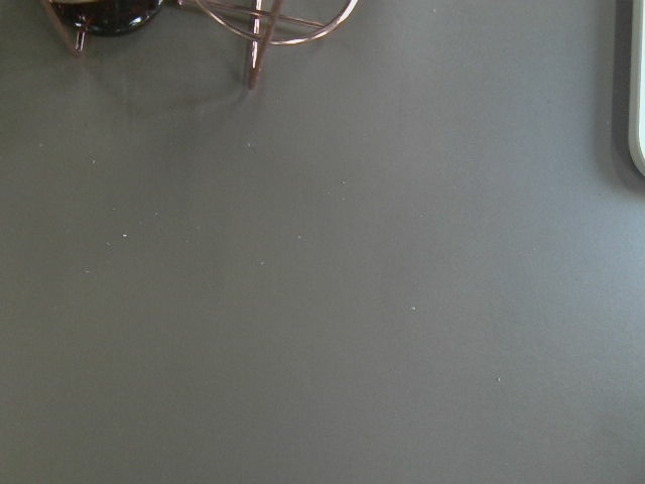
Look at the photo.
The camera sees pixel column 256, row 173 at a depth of 0.267 m.
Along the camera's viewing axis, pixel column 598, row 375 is 0.323 m out.
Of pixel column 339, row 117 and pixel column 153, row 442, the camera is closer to pixel column 153, row 442.
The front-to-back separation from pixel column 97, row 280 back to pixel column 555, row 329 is 0.074 m.
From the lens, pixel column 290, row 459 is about 0.263 m away.
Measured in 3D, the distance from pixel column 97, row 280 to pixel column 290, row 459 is 0.143 m.
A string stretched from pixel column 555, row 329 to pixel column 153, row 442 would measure 0.259 m.
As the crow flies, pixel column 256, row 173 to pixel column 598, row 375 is 0.269 m.
